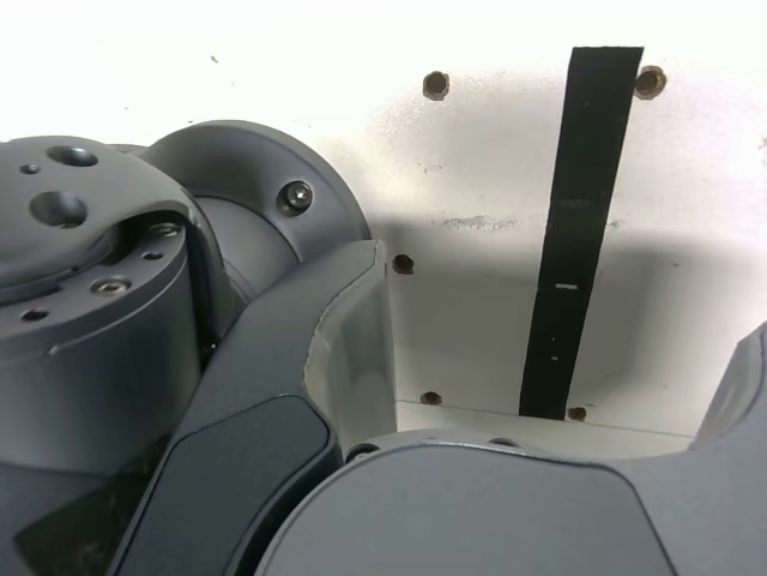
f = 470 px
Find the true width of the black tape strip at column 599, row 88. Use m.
roughly 0.020 m
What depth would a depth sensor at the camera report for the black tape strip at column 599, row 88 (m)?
Estimated at 0.143 m.
